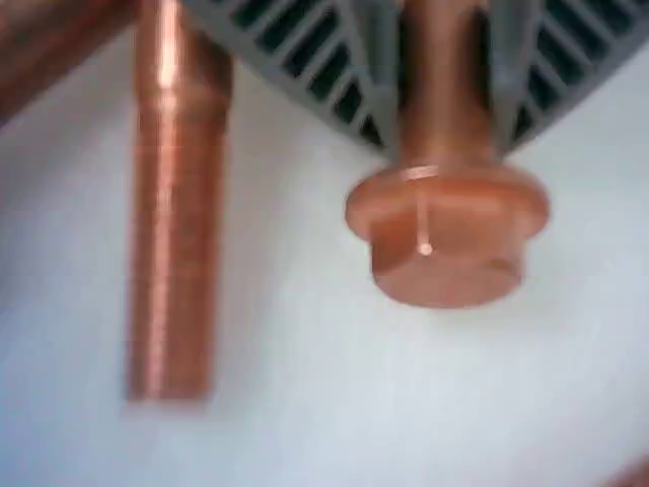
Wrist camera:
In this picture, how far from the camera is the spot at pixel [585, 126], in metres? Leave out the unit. 0.126
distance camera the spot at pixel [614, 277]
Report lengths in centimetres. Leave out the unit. 13.7
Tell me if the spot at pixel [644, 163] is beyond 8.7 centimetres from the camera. Yes
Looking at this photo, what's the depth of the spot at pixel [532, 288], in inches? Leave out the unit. 5.6
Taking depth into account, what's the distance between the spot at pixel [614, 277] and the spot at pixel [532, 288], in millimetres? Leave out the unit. 23
